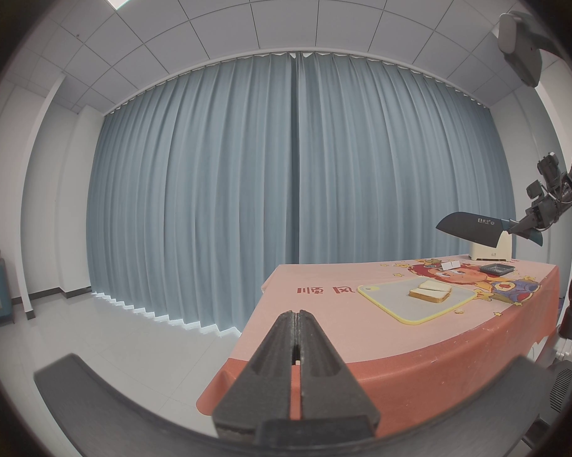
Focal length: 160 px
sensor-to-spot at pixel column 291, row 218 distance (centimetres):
121
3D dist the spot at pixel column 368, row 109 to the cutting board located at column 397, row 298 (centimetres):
161
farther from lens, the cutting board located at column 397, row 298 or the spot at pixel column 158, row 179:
spot at pixel column 158, row 179
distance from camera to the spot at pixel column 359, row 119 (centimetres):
121
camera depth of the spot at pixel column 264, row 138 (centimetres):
121
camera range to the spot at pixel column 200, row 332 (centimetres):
123
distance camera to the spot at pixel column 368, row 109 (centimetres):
118
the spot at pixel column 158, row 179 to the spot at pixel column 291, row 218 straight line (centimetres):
135
